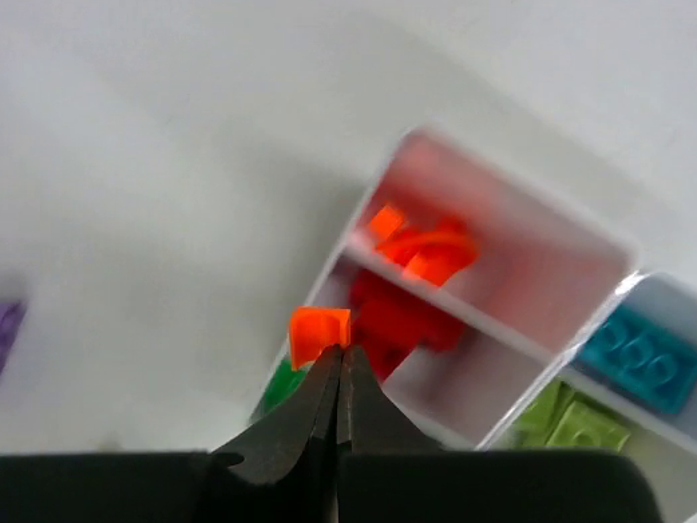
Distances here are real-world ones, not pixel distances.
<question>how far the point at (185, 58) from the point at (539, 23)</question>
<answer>20.6 cm</answer>
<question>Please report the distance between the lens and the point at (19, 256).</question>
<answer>30.2 cm</answer>
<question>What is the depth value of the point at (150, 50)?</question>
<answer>30.3 cm</answer>
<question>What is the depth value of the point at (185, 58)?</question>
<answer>30.4 cm</answer>
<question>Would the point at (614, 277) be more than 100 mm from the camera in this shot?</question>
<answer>yes</answer>
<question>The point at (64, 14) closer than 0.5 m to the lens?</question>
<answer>yes</answer>
